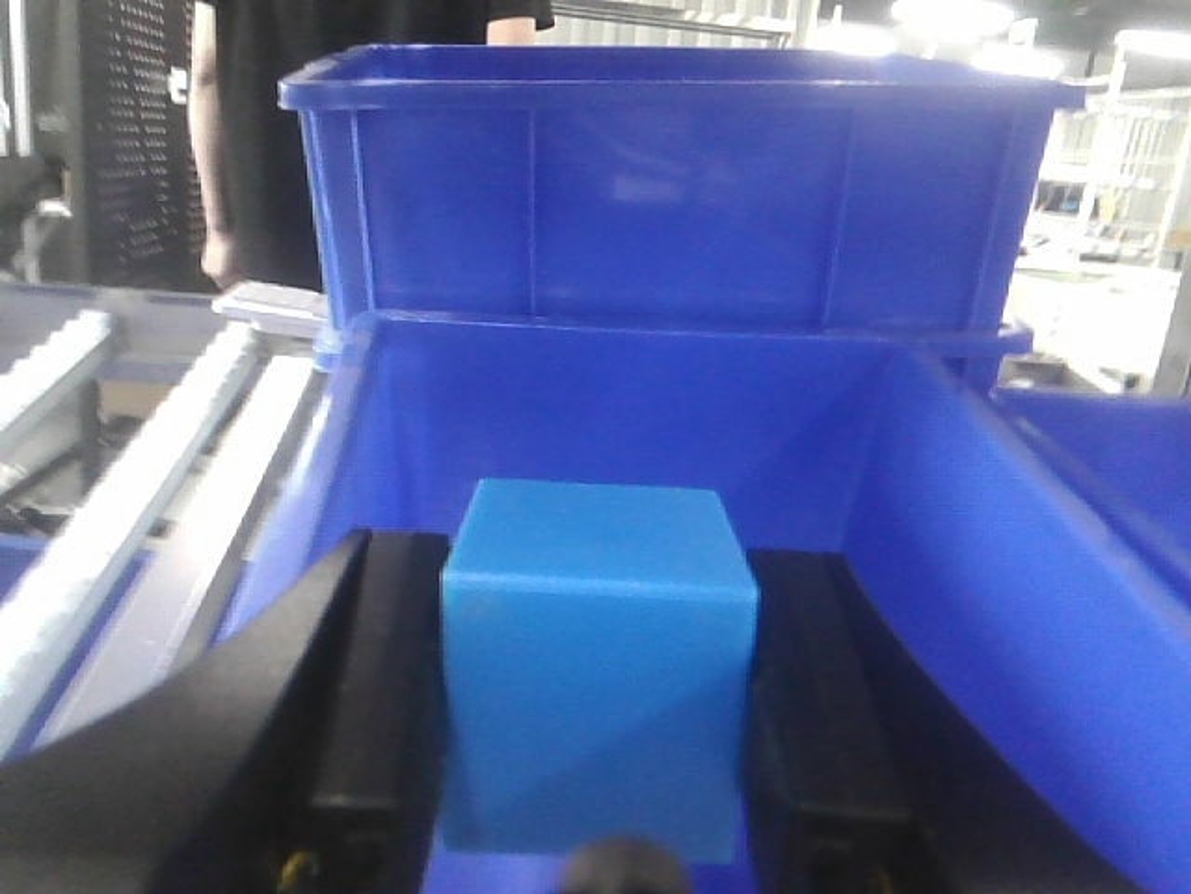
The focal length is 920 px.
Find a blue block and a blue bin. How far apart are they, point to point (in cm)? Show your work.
Blue block: pixel (602, 600), depth ≈ 10.7 cm
Blue bin: pixel (642, 187), depth ≈ 55.6 cm
Gap in the image plane ≈ 15.9 cm
Depth gap = 55.6 - 10.7 = 44.9 cm
Total distance = sqrt(gap in the image plane^2 + depth gap^2) = sqrt(15.9^2 + 44.9^2) = 47.6 cm
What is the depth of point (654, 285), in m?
0.58
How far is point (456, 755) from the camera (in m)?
0.11
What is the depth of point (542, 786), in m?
0.12
